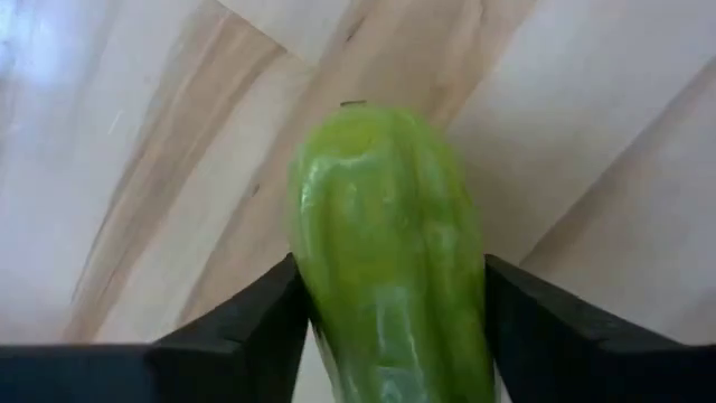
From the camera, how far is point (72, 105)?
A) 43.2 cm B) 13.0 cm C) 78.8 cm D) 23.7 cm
B) 13.0 cm
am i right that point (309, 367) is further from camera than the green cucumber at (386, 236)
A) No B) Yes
B) Yes
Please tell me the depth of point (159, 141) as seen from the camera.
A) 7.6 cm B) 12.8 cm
B) 12.8 cm
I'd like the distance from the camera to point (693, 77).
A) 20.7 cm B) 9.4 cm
B) 9.4 cm
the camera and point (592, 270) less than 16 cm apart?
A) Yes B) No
A) Yes
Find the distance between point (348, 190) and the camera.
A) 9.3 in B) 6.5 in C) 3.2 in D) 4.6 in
C) 3.2 in
